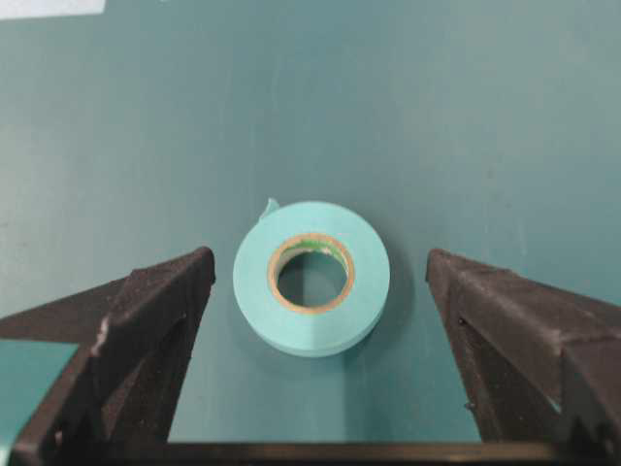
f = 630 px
Behind the surface at (57, 315), at a greater camera distance, sits the surface at (66, 215), by 14.4 centimeters.
The range from the camera to the surface at (443, 332) is 21.5 centimeters.
As the crow flies, the surface at (443, 332) to the surface at (66, 215) is 14.9 centimeters.
From where the picture was taken, the surface at (387, 181) is about 24.0 centimeters away.
From the surface at (541, 149) to the surface at (239, 360) it is 13.8 centimeters.
Measured from the camera, the surface at (541, 149) is 24.0 centimeters away.
From the lens, the surface at (241, 263) is about 21.7 centimeters away.
As the crow flies, the surface at (387, 181) to the surface at (241, 263) is 6.6 centimeters.
